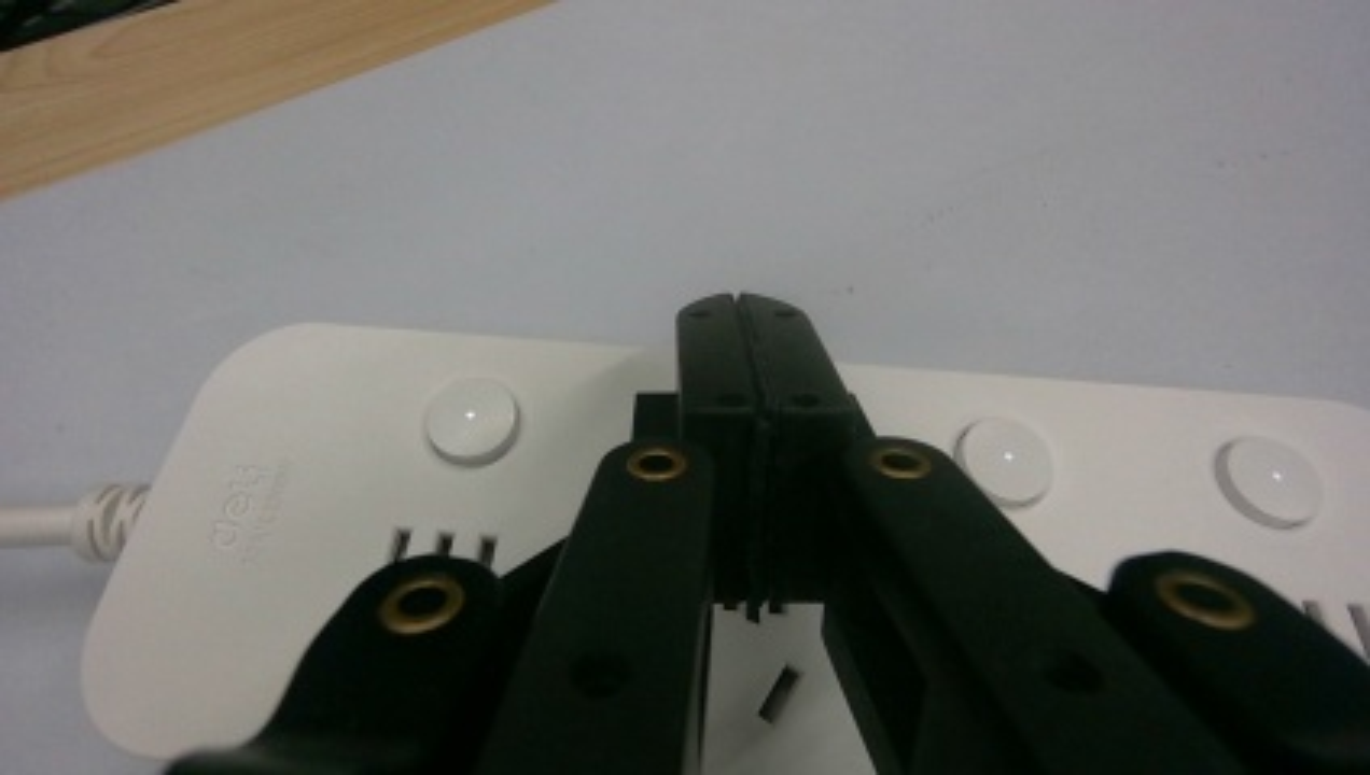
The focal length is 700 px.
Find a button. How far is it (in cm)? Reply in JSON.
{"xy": [473, 408], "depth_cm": 11.1}
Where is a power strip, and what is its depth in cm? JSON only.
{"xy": [379, 444], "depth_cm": 11.0}
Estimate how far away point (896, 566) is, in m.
0.063
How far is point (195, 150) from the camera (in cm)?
18.4
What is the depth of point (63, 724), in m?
0.118
